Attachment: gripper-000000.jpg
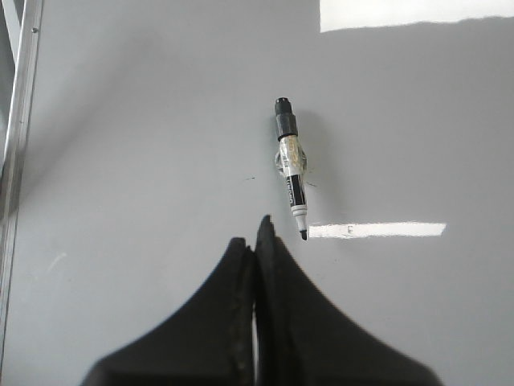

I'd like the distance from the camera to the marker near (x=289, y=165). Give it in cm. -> 35.9 centimetres.
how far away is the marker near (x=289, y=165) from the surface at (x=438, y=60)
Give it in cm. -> 18.9 centimetres.
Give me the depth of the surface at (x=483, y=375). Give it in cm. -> 33.7 centimetres.
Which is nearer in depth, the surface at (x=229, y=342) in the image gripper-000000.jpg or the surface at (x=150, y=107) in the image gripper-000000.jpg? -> The surface at (x=229, y=342) in the image gripper-000000.jpg.
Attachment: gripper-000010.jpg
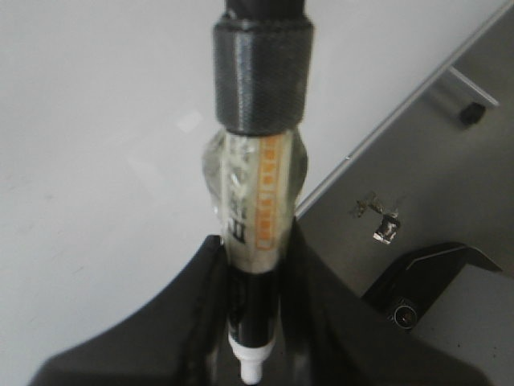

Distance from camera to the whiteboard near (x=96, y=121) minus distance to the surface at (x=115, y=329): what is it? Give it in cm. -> 19.3 centimetres.
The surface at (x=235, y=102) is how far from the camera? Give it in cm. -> 8.2 centimetres.
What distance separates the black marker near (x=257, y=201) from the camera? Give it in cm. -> 9.5 centimetres.
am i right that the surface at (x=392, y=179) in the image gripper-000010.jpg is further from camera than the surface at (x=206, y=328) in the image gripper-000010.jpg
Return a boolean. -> True
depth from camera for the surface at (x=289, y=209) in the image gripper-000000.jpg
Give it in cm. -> 37.6 centimetres.
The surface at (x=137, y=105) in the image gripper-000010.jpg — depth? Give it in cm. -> 27.6 centimetres.
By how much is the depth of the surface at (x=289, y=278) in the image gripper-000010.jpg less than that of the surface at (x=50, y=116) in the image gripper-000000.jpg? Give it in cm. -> 30.2 centimetres.
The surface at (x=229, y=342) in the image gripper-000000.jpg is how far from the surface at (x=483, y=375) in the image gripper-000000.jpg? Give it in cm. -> 36.4 centimetres.
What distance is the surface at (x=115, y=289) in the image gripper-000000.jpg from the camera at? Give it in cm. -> 37.0 centimetres.
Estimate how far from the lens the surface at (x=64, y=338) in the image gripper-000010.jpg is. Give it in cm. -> 32.6 centimetres.
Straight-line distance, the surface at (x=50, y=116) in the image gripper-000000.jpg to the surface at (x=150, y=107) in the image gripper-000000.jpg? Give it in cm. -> 10.3 centimetres.
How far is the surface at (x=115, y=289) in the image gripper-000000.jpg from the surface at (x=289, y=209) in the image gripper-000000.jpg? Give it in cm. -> 17.9 centimetres.
